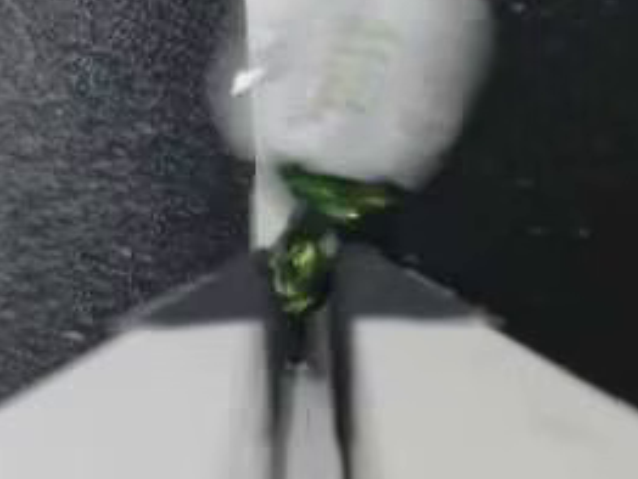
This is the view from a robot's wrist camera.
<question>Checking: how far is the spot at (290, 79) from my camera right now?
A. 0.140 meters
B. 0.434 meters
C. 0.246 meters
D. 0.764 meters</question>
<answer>A.</answer>
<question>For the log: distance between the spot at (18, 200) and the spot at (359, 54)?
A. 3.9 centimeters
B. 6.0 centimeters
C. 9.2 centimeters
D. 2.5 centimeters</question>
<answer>A.</answer>
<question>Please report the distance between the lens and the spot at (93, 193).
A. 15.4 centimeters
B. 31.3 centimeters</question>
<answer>A.</answer>
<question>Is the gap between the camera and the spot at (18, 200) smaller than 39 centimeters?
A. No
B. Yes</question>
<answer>B.</answer>
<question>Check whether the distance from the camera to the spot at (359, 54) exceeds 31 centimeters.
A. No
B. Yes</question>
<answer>A.</answer>
